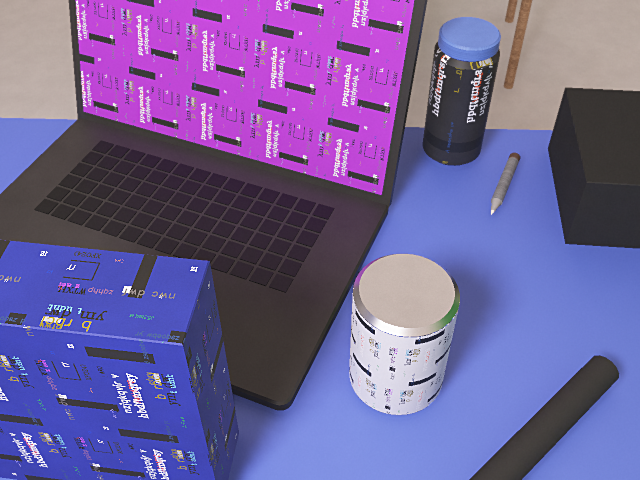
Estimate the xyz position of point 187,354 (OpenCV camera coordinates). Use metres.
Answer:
(-0.069, 0.060, 0.386)

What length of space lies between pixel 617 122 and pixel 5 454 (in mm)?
581

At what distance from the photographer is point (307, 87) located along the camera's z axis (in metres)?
0.681

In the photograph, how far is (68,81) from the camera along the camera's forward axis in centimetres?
226.6

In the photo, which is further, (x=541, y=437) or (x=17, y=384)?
(x=541, y=437)

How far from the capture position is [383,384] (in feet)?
1.761

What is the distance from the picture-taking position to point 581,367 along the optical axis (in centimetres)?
59.7

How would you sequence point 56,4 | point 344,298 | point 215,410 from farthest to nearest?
point 56,4
point 344,298
point 215,410

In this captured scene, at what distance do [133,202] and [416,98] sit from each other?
1.607m

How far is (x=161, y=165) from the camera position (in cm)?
74.7

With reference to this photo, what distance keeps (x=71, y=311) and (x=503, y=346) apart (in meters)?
0.362

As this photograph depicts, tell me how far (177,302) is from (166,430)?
0.098 metres

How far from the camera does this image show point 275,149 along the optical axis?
726 mm

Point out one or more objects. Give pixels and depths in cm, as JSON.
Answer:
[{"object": "can", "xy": [401, 332], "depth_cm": 48.9}, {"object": "laptop", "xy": [233, 157], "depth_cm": 75.0}]

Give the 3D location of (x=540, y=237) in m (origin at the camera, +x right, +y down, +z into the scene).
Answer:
(0.207, -0.002, 0.695)

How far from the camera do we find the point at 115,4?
71.7 centimetres

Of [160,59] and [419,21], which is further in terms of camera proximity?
[160,59]

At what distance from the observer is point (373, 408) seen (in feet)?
1.858
